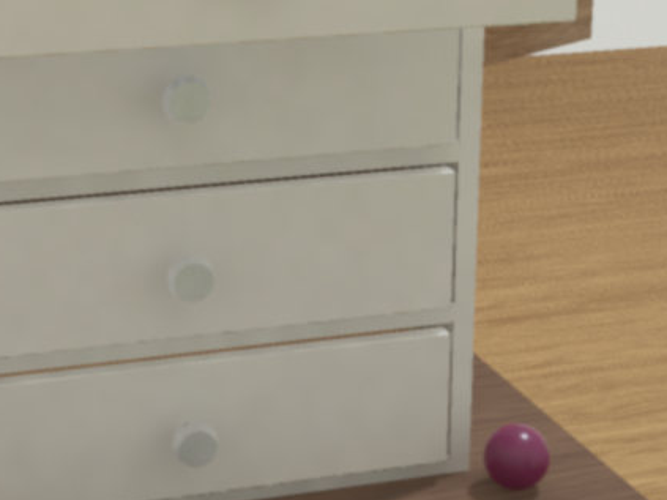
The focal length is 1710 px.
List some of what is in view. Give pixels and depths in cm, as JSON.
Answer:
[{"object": "ball", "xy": [516, 456], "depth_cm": 108.7}]

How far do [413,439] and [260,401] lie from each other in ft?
0.36

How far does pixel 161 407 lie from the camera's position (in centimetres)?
104.2

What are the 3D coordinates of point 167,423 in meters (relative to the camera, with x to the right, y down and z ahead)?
(-0.102, 0.106, 1.046)

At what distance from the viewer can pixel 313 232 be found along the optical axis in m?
1.03

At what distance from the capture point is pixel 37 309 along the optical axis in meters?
1.00

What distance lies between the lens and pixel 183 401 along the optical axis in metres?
1.04

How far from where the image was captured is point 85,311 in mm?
1007

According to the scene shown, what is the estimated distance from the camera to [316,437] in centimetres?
108.1

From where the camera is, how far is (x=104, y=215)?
3.252 ft

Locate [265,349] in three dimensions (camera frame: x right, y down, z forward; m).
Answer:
(-0.042, 0.062, 1.059)

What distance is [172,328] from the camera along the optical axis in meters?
1.03

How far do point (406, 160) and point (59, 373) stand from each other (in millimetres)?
248
